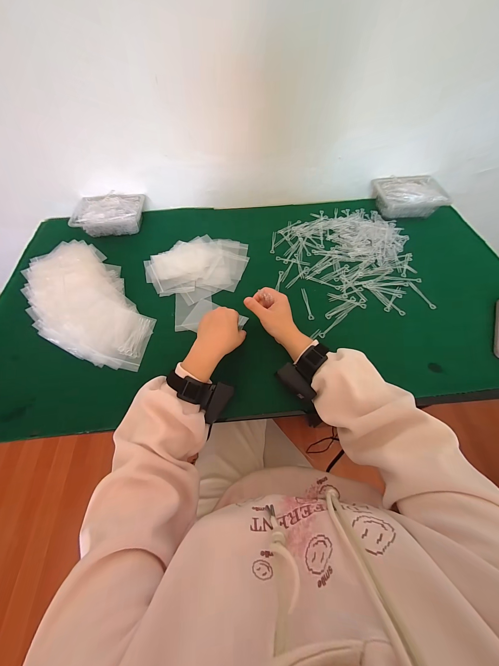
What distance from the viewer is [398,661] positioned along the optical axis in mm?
139

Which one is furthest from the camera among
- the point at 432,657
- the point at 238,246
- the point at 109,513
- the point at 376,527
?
the point at 238,246

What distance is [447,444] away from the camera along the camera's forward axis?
0.284m

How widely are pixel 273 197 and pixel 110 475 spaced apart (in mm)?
731

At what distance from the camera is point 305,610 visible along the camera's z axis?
0.666 ft

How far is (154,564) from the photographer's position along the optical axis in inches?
9.41

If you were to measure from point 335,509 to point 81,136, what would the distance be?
3.090ft

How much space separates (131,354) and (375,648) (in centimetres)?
46.4

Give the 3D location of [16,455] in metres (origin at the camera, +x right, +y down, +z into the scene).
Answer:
(-0.989, 0.520, 1.003)

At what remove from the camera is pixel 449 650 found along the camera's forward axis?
159 millimetres

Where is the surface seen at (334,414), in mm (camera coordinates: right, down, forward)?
(129, 124, 358)

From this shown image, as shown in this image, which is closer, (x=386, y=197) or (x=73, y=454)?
(x=386, y=197)

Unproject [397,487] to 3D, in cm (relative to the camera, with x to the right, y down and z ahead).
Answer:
(17.7, 18.5, 28.3)

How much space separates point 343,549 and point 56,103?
0.999 m

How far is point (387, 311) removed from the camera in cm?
51.1

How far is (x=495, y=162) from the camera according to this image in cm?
69.6

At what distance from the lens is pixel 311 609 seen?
20.2 cm

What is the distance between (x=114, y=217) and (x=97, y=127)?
0.223 meters

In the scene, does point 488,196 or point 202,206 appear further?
point 488,196

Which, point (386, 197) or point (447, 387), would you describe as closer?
point (447, 387)

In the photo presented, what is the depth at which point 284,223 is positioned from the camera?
66.6 cm

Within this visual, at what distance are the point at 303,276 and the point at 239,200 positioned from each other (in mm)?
318

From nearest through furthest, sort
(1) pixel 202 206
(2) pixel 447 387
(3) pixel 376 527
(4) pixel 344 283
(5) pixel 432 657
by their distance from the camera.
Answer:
(5) pixel 432 657
(3) pixel 376 527
(2) pixel 447 387
(4) pixel 344 283
(1) pixel 202 206
